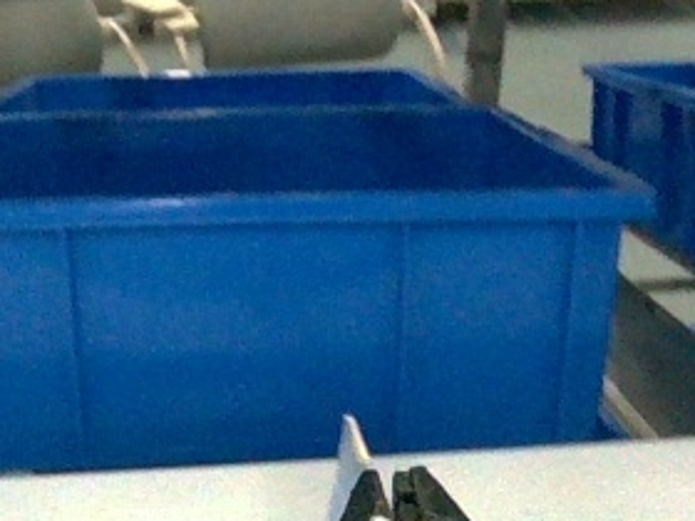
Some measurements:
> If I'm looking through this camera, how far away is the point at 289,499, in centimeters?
Looks like 51.0 cm.
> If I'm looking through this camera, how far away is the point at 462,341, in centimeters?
Looks like 60.3 cm.
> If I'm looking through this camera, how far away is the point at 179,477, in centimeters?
Looks like 52.3 cm.
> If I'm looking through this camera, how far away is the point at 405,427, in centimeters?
Looks like 61.7 cm.
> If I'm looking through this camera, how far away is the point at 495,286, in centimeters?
Looks like 59.3 cm.
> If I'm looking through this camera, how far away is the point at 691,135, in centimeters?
Looks like 100.6 cm.
